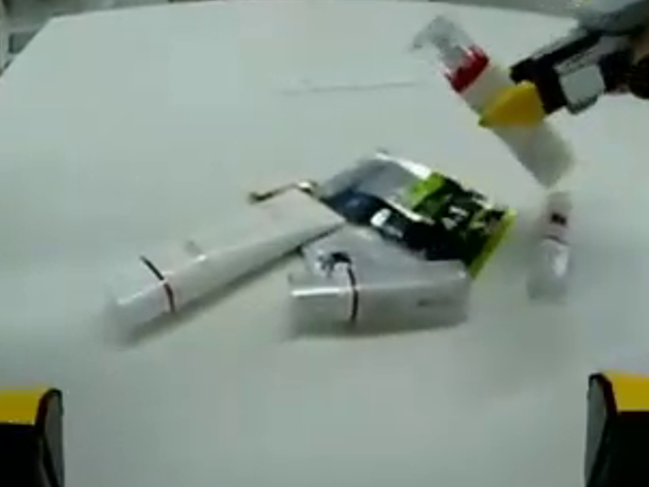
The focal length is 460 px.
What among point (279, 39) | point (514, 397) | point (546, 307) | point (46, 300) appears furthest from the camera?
point (279, 39)

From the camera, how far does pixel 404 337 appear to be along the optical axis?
298mm

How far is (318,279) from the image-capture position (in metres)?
0.30

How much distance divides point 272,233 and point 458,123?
1.067ft

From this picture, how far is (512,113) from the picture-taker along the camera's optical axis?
301 mm

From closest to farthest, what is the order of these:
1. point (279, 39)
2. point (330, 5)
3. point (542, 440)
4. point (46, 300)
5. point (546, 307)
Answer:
point (542, 440), point (46, 300), point (546, 307), point (279, 39), point (330, 5)

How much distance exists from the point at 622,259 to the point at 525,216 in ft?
0.35

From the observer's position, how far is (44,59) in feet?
2.14

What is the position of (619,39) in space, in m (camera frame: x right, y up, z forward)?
(0.218, 0.139, 0.258)

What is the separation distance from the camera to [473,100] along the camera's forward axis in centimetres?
31.7

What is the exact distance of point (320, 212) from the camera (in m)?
0.37

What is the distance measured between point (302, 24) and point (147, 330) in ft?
2.49

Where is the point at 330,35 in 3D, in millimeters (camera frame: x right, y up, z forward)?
(13, 391, 802)

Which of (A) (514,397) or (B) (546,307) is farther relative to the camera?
(B) (546,307)

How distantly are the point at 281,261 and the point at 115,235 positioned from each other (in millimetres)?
139

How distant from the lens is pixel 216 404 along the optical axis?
0.25 m

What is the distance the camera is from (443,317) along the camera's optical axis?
31.2cm

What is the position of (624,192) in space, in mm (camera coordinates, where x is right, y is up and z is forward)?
(354, 47, 455)

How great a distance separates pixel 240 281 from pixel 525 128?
9.48 inches

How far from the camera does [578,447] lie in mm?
232

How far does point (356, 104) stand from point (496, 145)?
0.611 ft

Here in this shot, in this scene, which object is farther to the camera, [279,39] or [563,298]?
[279,39]

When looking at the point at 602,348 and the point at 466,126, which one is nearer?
the point at 602,348
